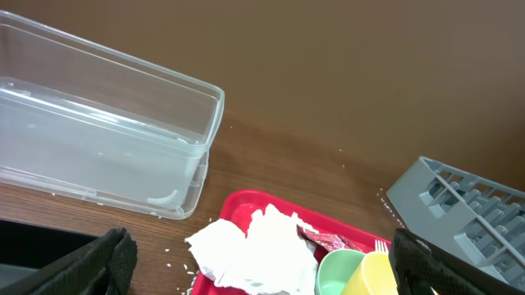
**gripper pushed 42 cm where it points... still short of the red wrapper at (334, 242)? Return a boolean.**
false

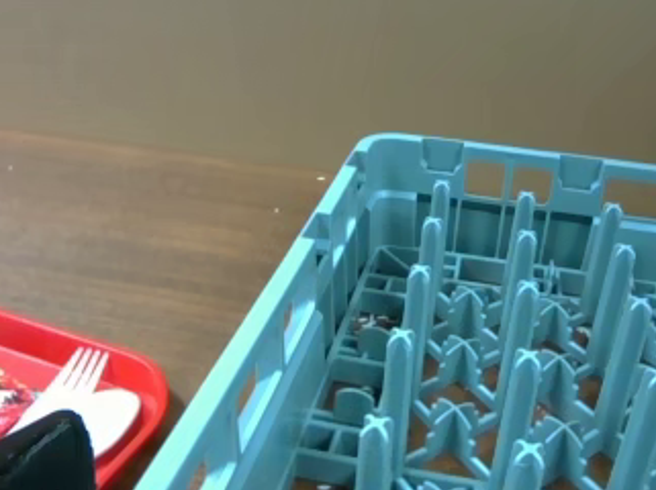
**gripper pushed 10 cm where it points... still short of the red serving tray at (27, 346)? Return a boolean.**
true

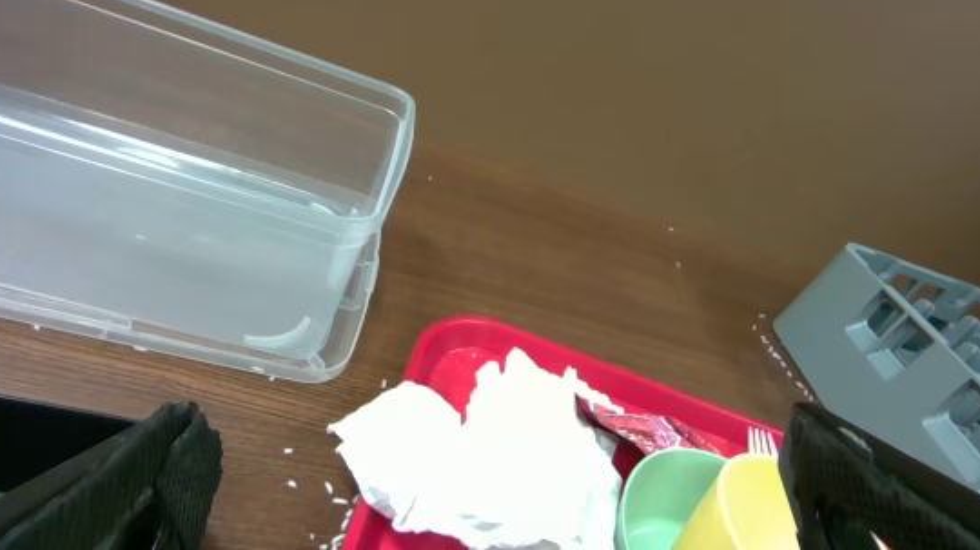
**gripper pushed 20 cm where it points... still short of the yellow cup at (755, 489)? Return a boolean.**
false

